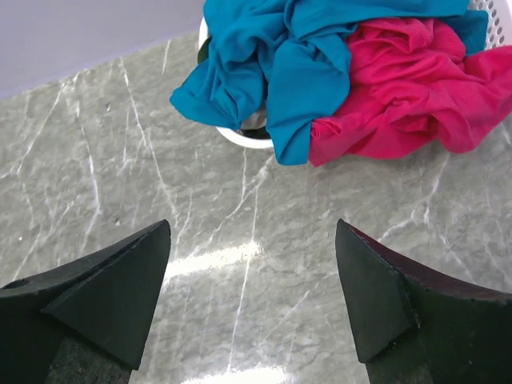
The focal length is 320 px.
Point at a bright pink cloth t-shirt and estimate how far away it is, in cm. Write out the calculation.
Location: (418, 94)
Opposite edges: (402, 18), (414, 150)
Size in pixels = sqrt((414 - 402)^2 + (150 - 18)^2) = 133 px
True size ≈ 13.8 cm
Distance = focal length * true size / size in pixels = 320 * 13.8 / 133 = 33.2 cm
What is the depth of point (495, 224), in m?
0.369
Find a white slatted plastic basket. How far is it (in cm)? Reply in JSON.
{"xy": [498, 39], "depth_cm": 34.6}
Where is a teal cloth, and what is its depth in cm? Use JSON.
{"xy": [285, 43], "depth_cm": 31.4}
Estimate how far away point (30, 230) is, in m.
0.501
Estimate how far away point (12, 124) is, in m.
0.559
